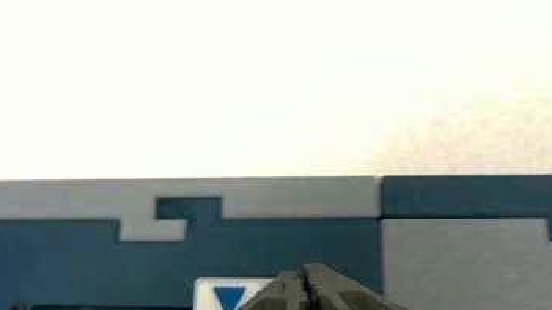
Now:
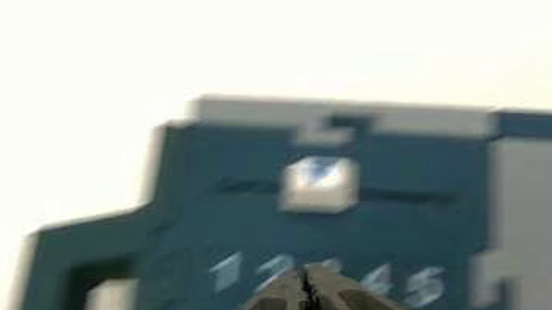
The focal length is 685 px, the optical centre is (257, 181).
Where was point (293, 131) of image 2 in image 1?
[112, 225]
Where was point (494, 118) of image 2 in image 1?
[376, 191]
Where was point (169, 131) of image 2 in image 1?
out of view
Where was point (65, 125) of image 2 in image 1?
out of view
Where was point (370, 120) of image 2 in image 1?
[214, 201]
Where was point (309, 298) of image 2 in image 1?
on the gripper
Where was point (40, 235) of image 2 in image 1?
out of view
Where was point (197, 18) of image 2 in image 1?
[45, 42]
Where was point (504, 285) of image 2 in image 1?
out of view
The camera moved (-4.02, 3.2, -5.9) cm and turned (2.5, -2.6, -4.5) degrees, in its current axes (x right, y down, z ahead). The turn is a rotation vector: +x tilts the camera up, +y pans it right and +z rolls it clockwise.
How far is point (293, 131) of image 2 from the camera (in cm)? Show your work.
Same point in image 1: (112, 225)
Lens distortion: small
Corrected for the turn = (112, 225) rotated by (-2.5, 2.6, 4.5) degrees = (140, 244)
Disparity in x = 140 − 293 = -153 px
Pixels from centre = 140 − 257 = -117 px
Depth = (focal length × move right − pixels from centre × move ahead) ÷ disparity = (685 × (-4.02) − (-117) × (-5.9)) ÷ (-153) = (-2753.7 − 690.3) ÷ (-153) = -3444 ÷ (-153) = 22.5 cm
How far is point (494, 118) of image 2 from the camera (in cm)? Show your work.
Same point in image 1: (376, 191)
Lens distortion: small
Corrected for the turn = (376, 191) rotated by (-2.5, 2.6, 4.5) degrees = (406, 232)
Disparity in y = 232 − 118 = 114 px
Pixels from centre = 232 − 181 = 51 px
Depth = (focal length × move down − pixels from centre × move ahead) ÷ disparity = (685 × 3.2 − 51 × (-5.9)) ÷ 114 = (2192 − (-300.9)) ÷ 114 = 2492.9 ÷ 114 = 21.9 cm
